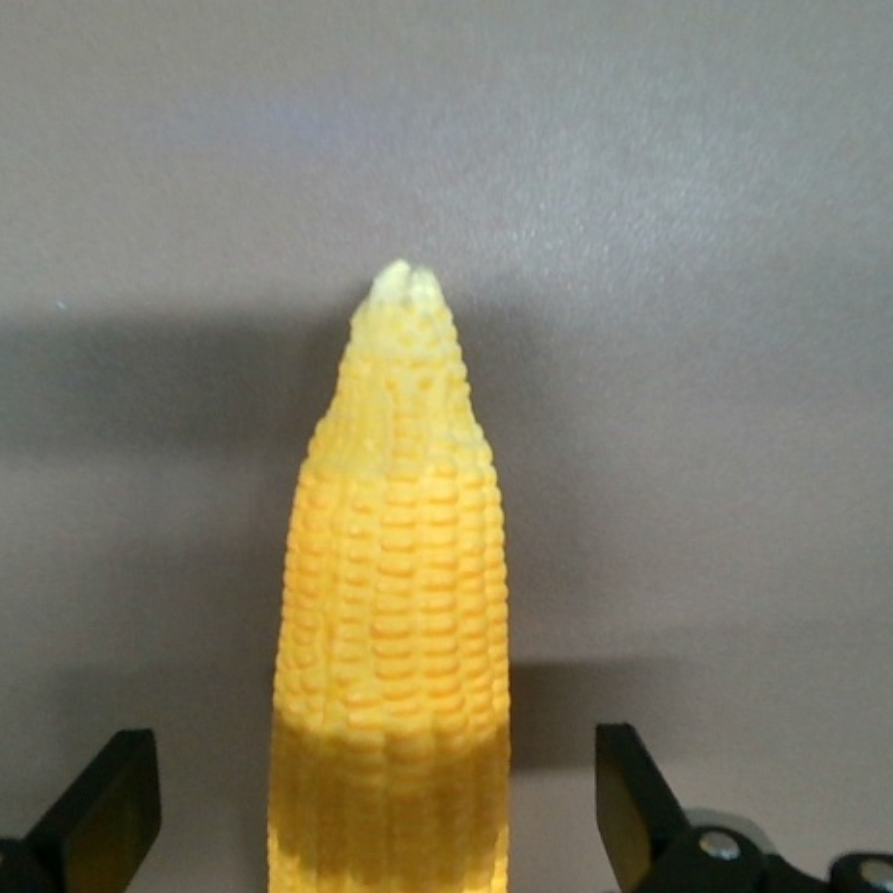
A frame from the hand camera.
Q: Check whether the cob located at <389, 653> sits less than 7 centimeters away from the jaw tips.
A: yes
